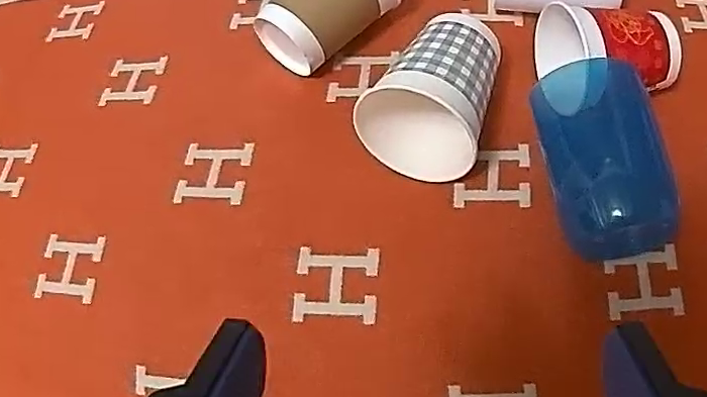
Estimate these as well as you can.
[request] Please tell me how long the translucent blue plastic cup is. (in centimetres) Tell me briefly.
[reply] Around 11.6 centimetres long.
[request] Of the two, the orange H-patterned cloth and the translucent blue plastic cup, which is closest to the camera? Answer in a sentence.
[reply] The closer one is the translucent blue plastic cup.
